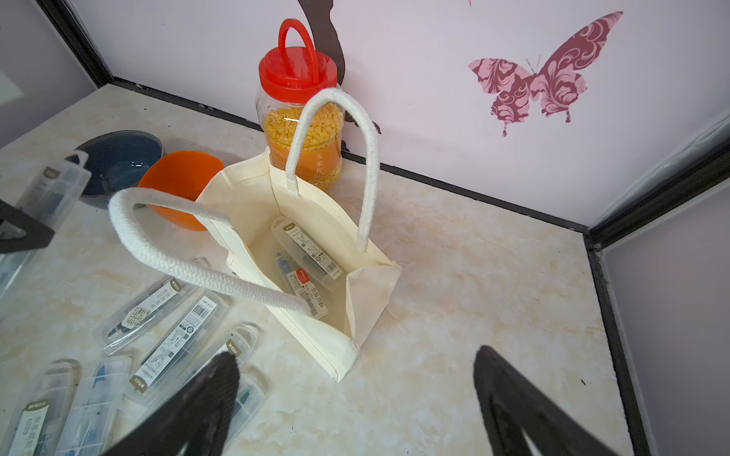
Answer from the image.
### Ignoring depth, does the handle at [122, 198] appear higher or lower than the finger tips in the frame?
higher

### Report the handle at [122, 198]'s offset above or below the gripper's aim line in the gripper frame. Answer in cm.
2.6 centimeters up

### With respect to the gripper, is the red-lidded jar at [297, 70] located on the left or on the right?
left

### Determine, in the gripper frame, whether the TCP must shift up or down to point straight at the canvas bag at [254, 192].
down

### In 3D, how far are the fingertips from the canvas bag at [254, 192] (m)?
around 0.306 meters

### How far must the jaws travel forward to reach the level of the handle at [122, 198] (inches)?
around 3.5 inches

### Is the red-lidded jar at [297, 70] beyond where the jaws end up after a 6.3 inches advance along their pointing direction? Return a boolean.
true

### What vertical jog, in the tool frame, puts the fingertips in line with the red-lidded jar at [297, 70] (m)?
0.102 meters up

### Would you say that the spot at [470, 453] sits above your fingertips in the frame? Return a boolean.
false

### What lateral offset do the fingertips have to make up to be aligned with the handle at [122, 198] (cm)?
15.1 centimeters left

